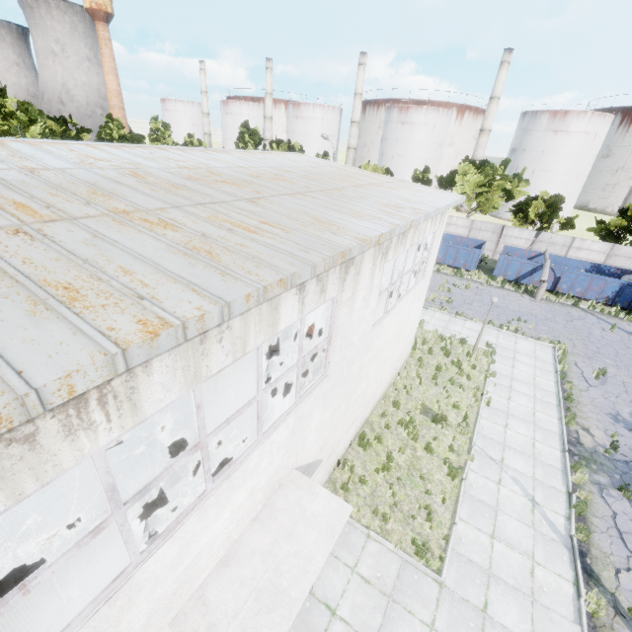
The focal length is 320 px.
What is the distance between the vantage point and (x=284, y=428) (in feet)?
19.7

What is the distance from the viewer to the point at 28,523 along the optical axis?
8.33m

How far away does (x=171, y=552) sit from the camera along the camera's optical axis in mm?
4188

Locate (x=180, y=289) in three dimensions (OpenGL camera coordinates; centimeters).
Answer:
(-130, 25, -302)

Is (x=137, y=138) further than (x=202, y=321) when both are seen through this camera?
Yes

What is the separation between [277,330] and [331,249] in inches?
57.0

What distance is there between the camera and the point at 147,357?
7.94ft

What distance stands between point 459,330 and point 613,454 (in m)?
9.22

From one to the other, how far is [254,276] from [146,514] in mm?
8890

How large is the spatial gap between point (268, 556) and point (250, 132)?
5516cm

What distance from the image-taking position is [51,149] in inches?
281

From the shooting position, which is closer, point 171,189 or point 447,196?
point 171,189

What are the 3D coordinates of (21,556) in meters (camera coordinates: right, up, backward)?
(-7.19, -5.86, -7.70)

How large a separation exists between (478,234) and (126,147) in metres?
34.8

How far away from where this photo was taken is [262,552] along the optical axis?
18.5 ft

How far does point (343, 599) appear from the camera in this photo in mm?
7570

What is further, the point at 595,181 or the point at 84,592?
the point at 595,181

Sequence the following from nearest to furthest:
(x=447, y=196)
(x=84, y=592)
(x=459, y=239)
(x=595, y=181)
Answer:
(x=84, y=592)
(x=447, y=196)
(x=459, y=239)
(x=595, y=181)

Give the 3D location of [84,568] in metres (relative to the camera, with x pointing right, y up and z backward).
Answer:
(-5.57, -6.07, -7.60)

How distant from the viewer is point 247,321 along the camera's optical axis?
3.99m

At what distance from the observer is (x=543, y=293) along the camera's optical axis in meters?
26.1

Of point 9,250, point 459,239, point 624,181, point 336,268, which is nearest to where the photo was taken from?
point 9,250

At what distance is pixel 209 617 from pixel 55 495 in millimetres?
7194
